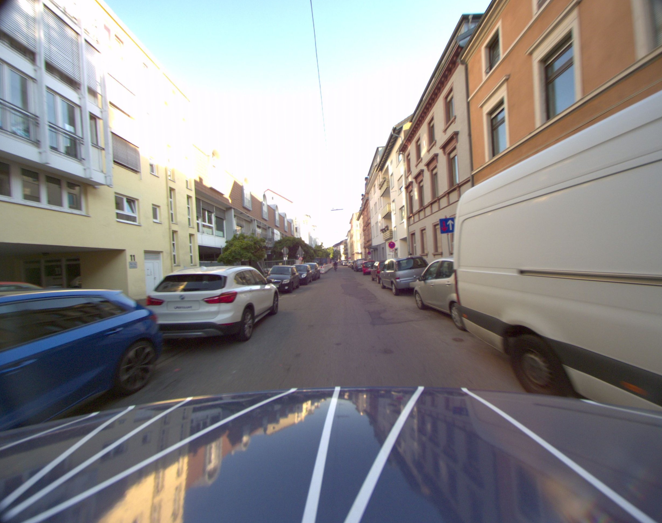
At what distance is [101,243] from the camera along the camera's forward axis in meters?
11.5

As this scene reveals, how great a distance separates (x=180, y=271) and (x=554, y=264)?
19.0 m

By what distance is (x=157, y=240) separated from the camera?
14932 mm

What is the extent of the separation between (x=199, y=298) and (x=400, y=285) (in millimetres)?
7564

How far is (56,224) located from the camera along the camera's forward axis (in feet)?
31.9

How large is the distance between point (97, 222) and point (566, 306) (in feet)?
51.3

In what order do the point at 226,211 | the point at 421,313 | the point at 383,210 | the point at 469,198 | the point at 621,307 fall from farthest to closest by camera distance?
the point at 383,210 > the point at 226,211 > the point at 421,313 > the point at 469,198 > the point at 621,307

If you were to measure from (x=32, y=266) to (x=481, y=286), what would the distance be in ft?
65.2

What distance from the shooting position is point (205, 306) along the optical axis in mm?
4488

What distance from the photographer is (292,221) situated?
2375 inches

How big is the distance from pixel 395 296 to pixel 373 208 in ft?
101

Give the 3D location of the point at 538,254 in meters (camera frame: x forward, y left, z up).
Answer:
(2.26, -1.95, 0.07)

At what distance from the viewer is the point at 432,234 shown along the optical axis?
51.8 feet

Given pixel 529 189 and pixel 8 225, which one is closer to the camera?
pixel 529 189

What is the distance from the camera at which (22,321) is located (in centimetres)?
240

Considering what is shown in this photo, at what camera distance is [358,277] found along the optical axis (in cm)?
2426

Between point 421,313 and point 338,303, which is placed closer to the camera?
point 421,313

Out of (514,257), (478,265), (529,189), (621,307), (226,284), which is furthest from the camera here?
(226,284)

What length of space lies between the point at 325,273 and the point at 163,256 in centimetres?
2107

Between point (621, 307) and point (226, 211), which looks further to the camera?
point (226, 211)

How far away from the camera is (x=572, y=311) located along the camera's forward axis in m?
1.92

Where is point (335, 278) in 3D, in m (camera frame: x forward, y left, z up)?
(23.98, -0.45, -1.68)

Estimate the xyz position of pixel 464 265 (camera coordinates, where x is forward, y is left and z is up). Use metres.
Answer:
(3.51, -1.94, -0.06)
